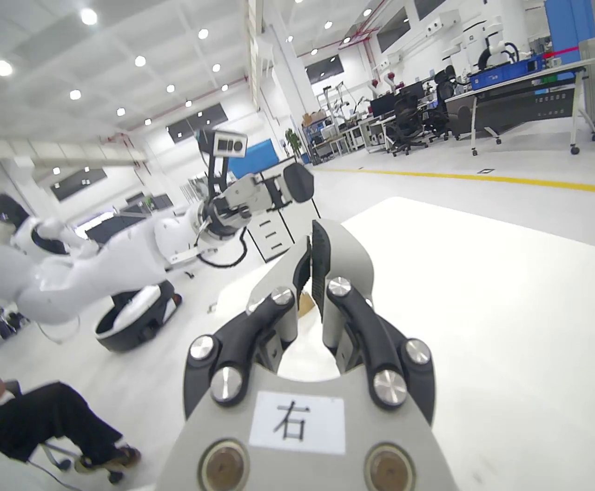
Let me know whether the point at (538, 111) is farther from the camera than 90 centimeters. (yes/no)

yes

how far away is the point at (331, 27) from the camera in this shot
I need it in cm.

521.8 centimeters

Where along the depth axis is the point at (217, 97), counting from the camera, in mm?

5738 millimeters

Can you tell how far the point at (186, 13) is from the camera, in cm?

318.7 centimeters

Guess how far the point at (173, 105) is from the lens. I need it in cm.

554.3 centimeters

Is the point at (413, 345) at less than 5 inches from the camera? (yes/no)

yes

